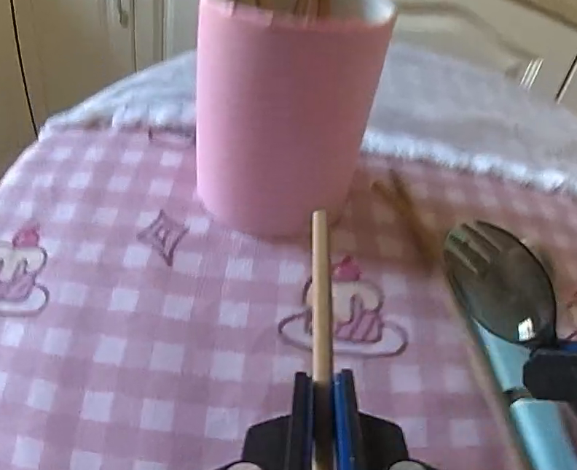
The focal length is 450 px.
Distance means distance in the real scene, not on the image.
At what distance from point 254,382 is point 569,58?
0.703 metres

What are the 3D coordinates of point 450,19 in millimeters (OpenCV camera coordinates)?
(248, -347, 620)

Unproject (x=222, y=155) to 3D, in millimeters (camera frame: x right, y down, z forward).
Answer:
(-29, -34, 191)

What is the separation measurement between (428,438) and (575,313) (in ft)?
0.405

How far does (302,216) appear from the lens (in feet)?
0.688

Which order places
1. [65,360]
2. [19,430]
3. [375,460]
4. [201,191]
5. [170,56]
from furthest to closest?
[170,56] > [201,191] > [65,360] > [19,430] > [375,460]

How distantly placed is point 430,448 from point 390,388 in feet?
0.098

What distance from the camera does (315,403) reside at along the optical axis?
11.1 centimetres

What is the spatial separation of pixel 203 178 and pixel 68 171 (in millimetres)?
89

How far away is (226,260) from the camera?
0.205 metres

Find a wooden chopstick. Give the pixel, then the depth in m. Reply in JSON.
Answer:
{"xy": [320, 311], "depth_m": 0.131}

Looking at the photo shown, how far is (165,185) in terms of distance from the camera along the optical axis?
0.770ft

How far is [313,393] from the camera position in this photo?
0.110 m

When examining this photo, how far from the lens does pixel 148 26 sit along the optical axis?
2.702ft

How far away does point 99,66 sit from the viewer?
0.934 metres

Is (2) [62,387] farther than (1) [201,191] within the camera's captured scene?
No

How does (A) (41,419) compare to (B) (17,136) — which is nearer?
(A) (41,419)

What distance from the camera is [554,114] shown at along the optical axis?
1.225ft
